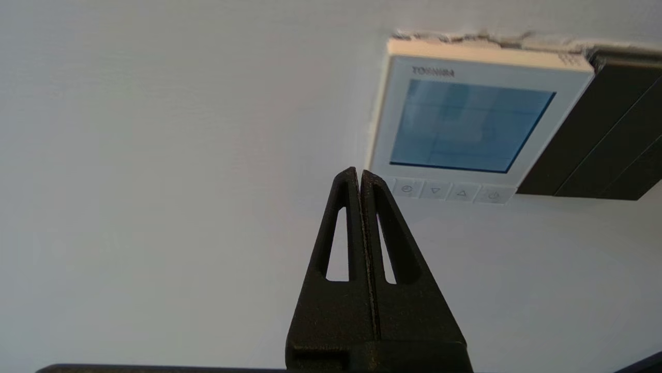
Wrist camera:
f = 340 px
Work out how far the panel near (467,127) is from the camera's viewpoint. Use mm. 160mm
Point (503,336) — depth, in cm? 36.2cm
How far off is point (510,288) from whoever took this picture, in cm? 29.0cm
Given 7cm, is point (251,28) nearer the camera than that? Nope
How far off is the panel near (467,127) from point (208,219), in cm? 16.5cm
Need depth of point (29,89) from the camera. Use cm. 15.2cm
